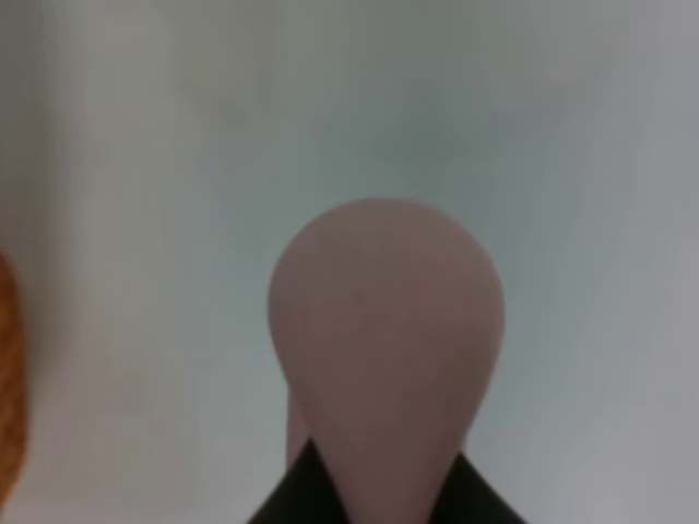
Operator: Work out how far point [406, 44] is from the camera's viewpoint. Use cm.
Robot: 29.5 cm.
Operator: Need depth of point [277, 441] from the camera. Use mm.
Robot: 316 mm.
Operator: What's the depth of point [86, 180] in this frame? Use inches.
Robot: 11.9 in.
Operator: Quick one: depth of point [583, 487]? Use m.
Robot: 0.313 m.
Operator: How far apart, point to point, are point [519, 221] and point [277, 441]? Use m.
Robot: 0.152 m.
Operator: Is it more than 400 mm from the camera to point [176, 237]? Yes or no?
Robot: No.
